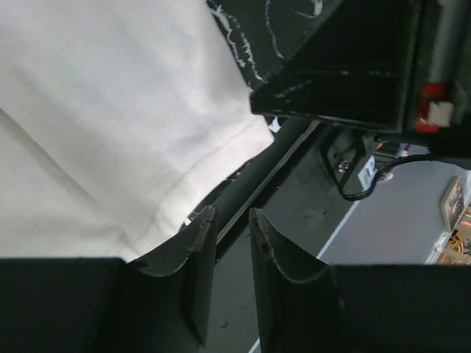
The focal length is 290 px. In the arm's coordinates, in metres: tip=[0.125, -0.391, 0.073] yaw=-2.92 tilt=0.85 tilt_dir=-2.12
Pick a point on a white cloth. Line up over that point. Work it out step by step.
White cloth: pixel (128, 119)
Where the gripper would land: (180, 187)
Offset right in the picture ≈ -0.029 m
Offset up in the picture ≈ 0.047 m
Picture right, in the arm's axes = (cos(yaw), sin(yaw)) = (cos(-2.92), sin(-2.92)) = (-0.976, -0.220)
Picture up, in the arm's axes = (-sin(yaw), cos(yaw)) = (0.220, -0.976)
Move = offset right × picture right + offset up × picture up = -0.029 × (-0.976, -0.220) + 0.047 × (0.220, -0.976) = (0.039, -0.039) m
Target = tip + move = (0.125, -0.391) + (0.039, -0.039) = (0.164, -0.430) m
Distance to move = √(0.039² + (-0.039)²) = 0.055 m
Lined up already (within 0.02 m)? 0.055 ≥ 0.02, so no
